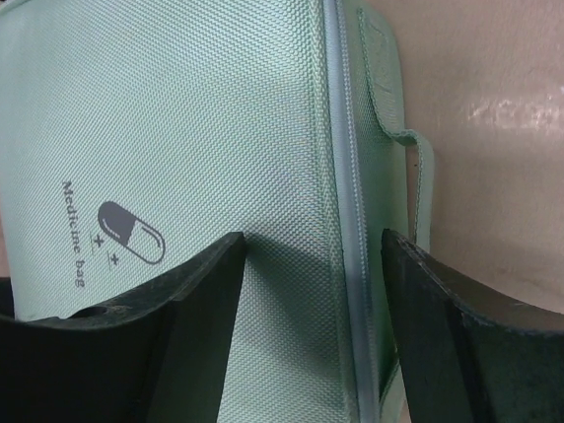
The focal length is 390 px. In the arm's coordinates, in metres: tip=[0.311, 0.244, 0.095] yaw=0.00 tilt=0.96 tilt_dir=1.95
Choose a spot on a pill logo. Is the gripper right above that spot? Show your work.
Pill logo: at (123, 226)
Spot straight below the gripper: (310, 239)
Offset right in the picture ≈ -0.085 m
Offset up in the picture ≈ 0.002 m
Picture right, in the arm's axes = (cos(yaw), sin(yaw)) = (cos(0.00), sin(0.00)) = (1.000, 0.000)
Picture up, in the arm's axes = (-sin(yaw), cos(yaw)) = (0.000, 1.000)
Move = offset right * picture right + offset up * picture up = -0.085 * (1.000, 0.000) + 0.002 * (0.000, 1.000) = (-0.085, 0.002) m
Goal = tip + move = (0.311, 0.244) + (-0.085, 0.002) = (0.226, 0.246) m
Distance to move = sqrt((-0.085)^2 + 0.002^2) = 0.085 m
Lined up (within 0.02 m)? 0.085 >= 0.02, so no
